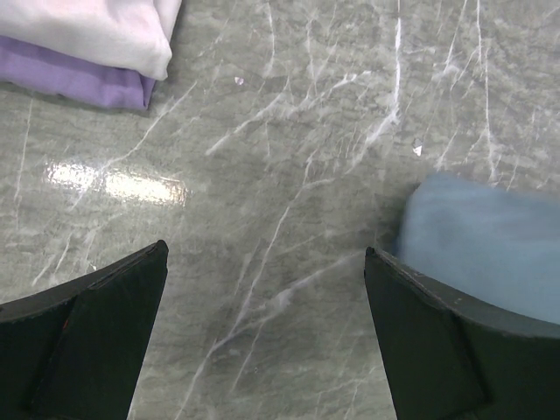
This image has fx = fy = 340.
point [51, 118] vs point [548, 140] nearer: Point [51, 118]
measured depth of point [46, 246]: 23.2 cm
point [220, 202] camera distance: 26.8 cm
